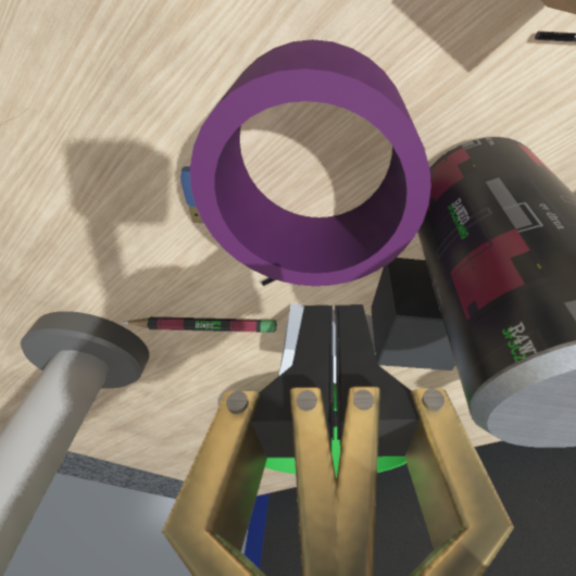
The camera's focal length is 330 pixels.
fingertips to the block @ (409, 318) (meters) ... 0.087
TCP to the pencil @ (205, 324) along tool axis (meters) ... 0.098
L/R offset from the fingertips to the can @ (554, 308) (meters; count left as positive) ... -0.058
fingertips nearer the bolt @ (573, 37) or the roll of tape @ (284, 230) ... roll of tape
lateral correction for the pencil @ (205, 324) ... left
